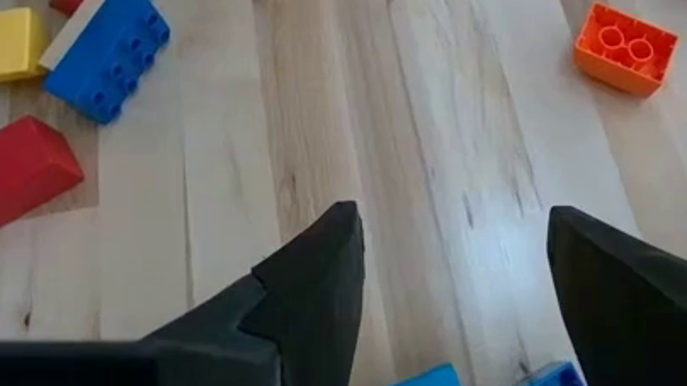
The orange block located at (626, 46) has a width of 4.9cm.
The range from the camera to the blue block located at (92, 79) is 26.8cm.
